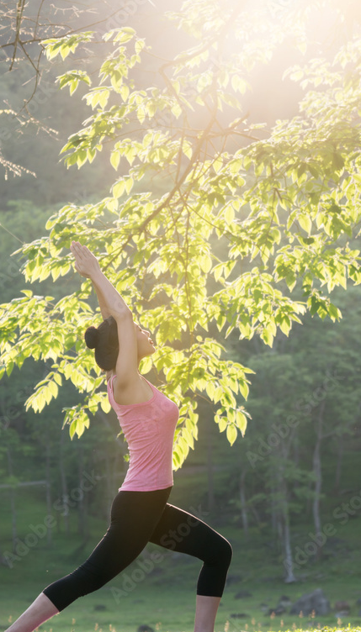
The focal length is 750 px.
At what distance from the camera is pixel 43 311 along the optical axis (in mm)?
5878

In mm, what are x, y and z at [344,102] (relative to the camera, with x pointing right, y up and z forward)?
(1302, 1699, 5844)

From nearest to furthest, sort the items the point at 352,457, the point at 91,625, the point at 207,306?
the point at 207,306
the point at 91,625
the point at 352,457

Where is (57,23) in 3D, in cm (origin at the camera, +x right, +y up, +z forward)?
(-105, 251, 627)

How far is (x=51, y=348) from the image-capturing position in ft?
19.2

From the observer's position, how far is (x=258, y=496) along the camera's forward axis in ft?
95.3

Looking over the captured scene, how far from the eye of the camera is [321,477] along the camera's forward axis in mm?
34526

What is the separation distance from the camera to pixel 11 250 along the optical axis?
31.0m

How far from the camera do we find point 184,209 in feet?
20.7

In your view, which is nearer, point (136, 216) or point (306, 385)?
point (136, 216)

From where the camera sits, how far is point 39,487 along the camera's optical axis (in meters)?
34.5

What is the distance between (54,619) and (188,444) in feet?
62.5

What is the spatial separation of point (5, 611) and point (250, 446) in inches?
420

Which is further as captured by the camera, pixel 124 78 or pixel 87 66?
pixel 87 66

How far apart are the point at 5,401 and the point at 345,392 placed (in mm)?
14591

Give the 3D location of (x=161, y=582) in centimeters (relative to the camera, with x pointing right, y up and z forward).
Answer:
(-68, -976, 2788)

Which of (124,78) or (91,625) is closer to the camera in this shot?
(124,78)

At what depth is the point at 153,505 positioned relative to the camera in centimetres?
394

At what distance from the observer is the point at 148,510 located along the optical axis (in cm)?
392

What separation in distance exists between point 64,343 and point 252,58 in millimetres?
3152

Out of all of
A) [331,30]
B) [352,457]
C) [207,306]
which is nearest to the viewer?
[331,30]

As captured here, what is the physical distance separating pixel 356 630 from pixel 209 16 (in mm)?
5423

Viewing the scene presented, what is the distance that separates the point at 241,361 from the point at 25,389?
335 inches
